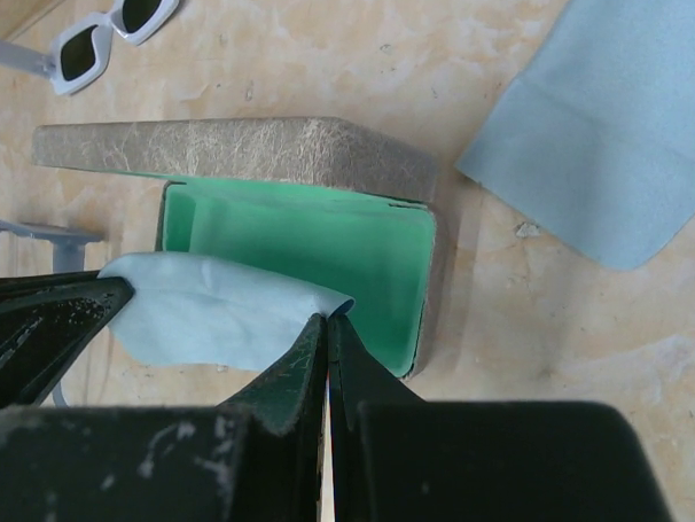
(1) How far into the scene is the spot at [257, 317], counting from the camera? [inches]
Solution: 6.8
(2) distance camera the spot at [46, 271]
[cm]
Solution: 35.1
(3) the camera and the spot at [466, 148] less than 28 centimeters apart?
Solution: Yes
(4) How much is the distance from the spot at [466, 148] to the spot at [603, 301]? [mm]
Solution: 71
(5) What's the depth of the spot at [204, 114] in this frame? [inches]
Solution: 9.8
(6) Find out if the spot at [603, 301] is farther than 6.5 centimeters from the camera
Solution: Yes
